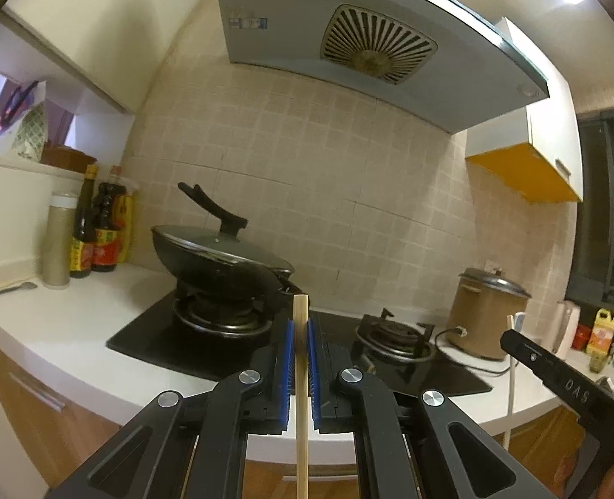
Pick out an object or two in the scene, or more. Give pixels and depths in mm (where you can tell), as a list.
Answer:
- lidded wok (217, 256): 379 mm
- white counter (68, 324)
- dark spoon (7, 290)
- pale wooden chopstick (301, 405): 114 mm

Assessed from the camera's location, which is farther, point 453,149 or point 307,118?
point 453,149

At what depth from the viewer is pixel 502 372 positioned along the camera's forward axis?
0.492 m

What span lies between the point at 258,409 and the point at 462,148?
1.140m

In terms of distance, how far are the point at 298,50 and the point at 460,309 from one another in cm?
95.4

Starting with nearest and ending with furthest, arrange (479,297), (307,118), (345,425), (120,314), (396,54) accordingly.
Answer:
(345,425), (120,314), (396,54), (479,297), (307,118)

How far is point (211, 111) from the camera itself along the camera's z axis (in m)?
0.731

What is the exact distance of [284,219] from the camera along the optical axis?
0.804 meters

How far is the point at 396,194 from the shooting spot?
84.9cm

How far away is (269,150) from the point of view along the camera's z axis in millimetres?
775

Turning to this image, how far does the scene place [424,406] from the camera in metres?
0.061

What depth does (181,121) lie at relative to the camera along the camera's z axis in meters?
0.719

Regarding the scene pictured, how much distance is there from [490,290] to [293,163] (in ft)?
2.328

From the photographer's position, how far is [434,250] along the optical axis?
0.893 m

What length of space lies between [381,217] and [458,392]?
602 millimetres

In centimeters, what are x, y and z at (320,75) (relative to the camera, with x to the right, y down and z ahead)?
(4.7, -59.3, 74.8)

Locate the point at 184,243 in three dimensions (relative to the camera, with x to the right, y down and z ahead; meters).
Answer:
(-0.194, -0.011, 0.382)

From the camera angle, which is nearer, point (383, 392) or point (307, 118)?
point (383, 392)
